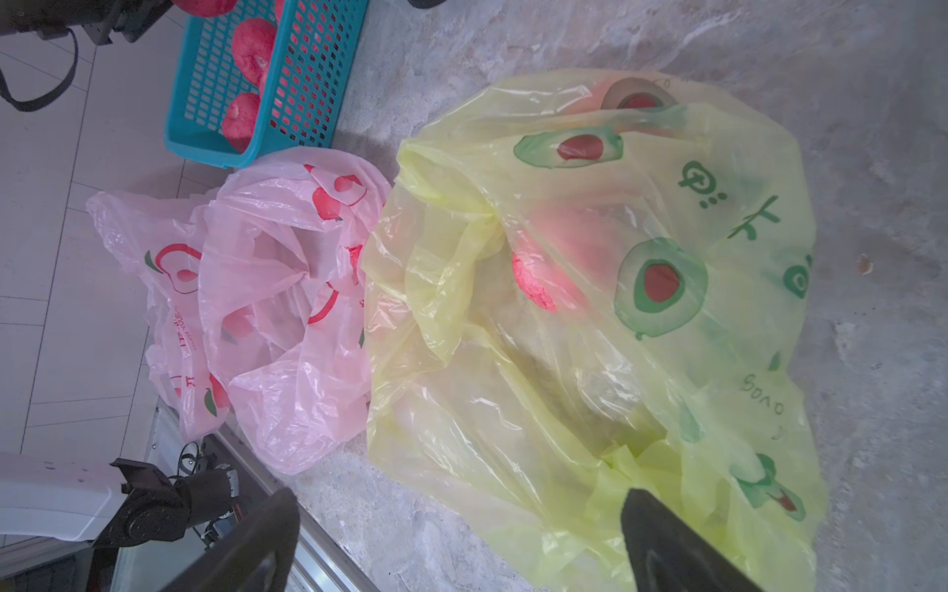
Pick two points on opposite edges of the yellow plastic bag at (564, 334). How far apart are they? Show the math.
Physical size: about 26.9 cm
Endpoints: (366, 341), (800, 326)
Size in the image = sqrt((800 - 366)^2 + (341 - 326)^2) = 434 px
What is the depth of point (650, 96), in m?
0.189
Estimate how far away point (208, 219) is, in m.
0.382
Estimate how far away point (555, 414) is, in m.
0.260
